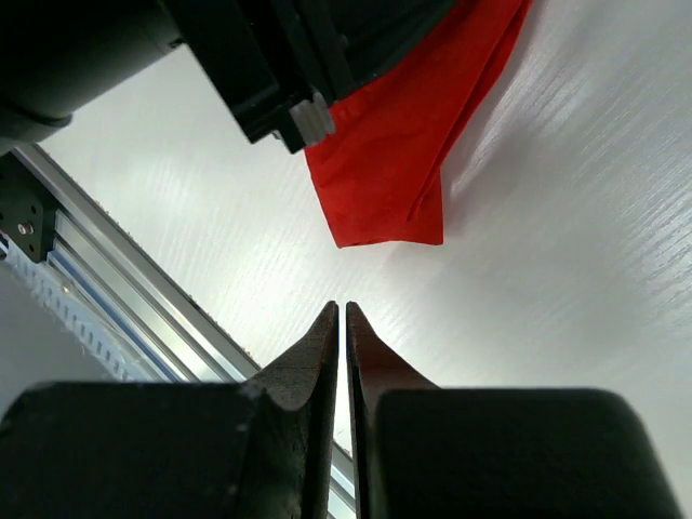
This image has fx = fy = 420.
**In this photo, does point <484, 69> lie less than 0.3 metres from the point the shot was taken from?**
Yes

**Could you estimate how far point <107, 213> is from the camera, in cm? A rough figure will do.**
28 centimetres

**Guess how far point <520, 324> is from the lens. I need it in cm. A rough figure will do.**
16 centimetres

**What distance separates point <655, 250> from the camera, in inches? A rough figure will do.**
5 inches

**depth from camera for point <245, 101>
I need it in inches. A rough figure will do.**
3 inches

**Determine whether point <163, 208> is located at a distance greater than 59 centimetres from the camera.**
No

